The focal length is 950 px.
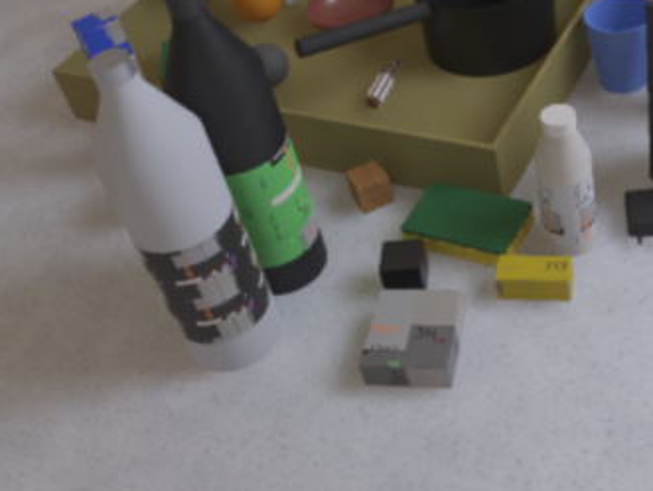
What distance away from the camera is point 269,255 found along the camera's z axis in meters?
0.898

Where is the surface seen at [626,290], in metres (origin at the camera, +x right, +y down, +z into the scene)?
(0.268, 0.041, 0.831)

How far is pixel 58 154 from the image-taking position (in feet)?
3.953

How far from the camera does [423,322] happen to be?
2.718ft

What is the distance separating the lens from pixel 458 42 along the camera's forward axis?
1.083 meters

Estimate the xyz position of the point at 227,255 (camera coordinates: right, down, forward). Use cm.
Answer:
(-8.1, 0.8, 80.3)

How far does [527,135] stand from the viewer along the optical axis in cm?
96.2

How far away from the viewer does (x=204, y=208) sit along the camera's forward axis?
764mm

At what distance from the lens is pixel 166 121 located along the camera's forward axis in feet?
2.381

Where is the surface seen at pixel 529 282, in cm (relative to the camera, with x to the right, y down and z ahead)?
(18.0, 3.4, 83.4)

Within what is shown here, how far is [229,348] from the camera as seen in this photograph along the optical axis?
2.822 ft

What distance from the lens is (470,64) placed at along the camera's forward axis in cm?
110.0
